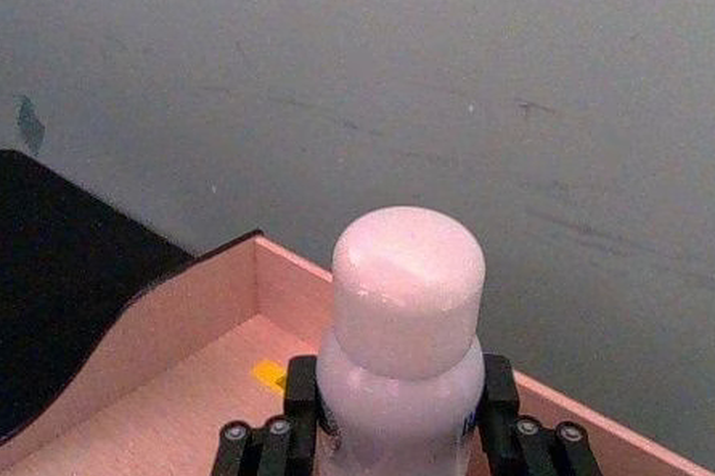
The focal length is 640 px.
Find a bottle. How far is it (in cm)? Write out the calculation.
Pixel: (399, 365)
Opposite edges: (317, 361), (482, 364)
Size in the image = sqrt((482 - 317)^2 + (364 - 361)^2) = 165 px
True size ≈ 3.8 cm
Distance from the camera = focal length * true size / size in the image = 640 * 3.8 / 165 = 14.7 cm
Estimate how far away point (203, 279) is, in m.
0.342
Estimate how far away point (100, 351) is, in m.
0.304
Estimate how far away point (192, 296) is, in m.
0.340
